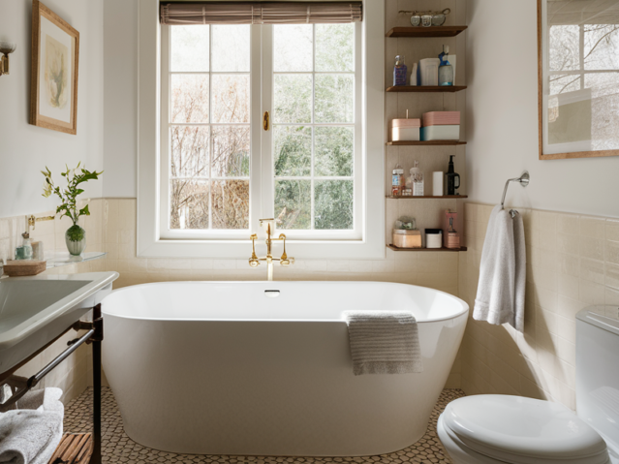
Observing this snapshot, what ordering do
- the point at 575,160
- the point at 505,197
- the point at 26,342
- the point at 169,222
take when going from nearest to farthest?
the point at 26,342
the point at 575,160
the point at 505,197
the point at 169,222

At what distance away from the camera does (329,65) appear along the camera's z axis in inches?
120

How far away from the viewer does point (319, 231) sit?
3.09 meters

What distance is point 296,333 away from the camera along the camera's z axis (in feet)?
6.53

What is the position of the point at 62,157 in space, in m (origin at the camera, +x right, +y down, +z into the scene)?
(-1.31, -0.39, 2.39)

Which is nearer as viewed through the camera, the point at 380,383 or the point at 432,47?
the point at 380,383

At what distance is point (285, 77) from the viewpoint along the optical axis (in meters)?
3.02

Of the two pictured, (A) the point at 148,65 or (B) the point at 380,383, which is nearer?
(B) the point at 380,383

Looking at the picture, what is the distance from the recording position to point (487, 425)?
156cm

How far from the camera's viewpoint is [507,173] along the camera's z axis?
2.51 meters

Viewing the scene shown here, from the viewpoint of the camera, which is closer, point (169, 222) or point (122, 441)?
point (122, 441)

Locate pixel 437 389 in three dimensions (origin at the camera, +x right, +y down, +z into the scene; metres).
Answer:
(0.58, 0.73, 2.27)

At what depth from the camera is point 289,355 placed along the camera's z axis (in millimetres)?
2007

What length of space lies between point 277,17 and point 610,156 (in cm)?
201

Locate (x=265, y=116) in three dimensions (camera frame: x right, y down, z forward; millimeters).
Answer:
(-284, -740, 2990)

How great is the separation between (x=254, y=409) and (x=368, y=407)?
0.50 metres

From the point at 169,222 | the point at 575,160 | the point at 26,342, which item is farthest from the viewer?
the point at 169,222

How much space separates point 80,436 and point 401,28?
2641 millimetres

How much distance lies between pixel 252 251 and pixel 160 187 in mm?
721

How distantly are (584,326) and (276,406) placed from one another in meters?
1.22

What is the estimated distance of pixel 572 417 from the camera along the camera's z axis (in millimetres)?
1650

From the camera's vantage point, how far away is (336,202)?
3.11 metres

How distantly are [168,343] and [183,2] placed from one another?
217 centimetres
